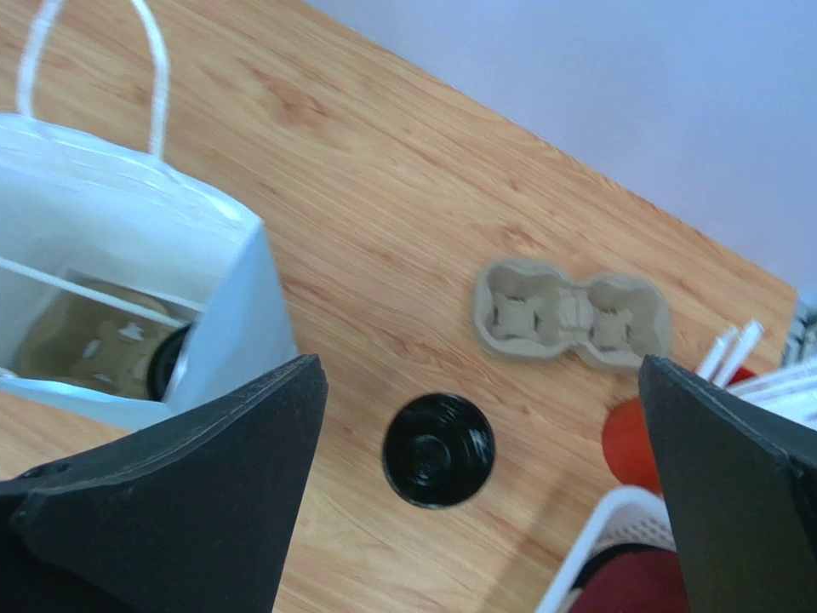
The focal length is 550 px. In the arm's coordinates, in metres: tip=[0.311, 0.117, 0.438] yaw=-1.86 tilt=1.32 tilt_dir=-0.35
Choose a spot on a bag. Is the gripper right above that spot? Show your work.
Bag: pixel (80, 220)
Going straight down, the gripper lands at: (377, 503)
Error right in the image: about -0.243 m
Error up in the image: about 0.178 m
Image right, in the arm's axes = (cos(yaw), sin(yaw)) = (cos(-1.86), sin(-1.86)) = (-0.285, -0.958)
Image up, in the arm's axes = (-sin(yaw), cos(yaw)) = (0.958, -0.285)
Move = error right * image right + error up * image up = -0.243 * (-0.285, -0.958) + 0.178 * (0.958, -0.285) = (0.240, 0.182) m
New position = tip + move = (0.311, 0.117) + (0.240, 0.182) = (0.551, 0.299) m
Length of the move = sqrt(0.240^2 + 0.182^2) = 0.301 m
Lined up (within 0.02 m)? 0.301 >= 0.02, so no
